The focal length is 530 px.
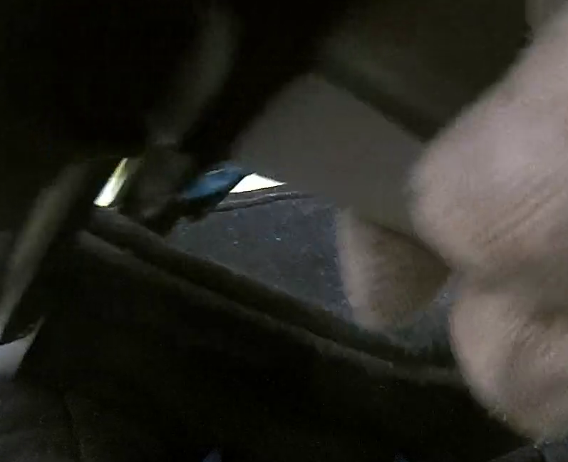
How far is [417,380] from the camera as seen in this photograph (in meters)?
0.148

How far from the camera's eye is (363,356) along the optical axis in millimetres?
152

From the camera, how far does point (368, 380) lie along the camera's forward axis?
0.149 metres

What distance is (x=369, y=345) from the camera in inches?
6.12

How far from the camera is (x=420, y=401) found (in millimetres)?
145

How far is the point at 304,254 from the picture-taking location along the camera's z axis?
208 millimetres

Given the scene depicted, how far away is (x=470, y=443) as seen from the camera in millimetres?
141

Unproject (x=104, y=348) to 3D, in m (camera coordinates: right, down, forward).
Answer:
(-0.053, 0.033, 0.147)

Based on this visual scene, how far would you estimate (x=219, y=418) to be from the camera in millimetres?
146

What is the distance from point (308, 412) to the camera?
5.84 inches
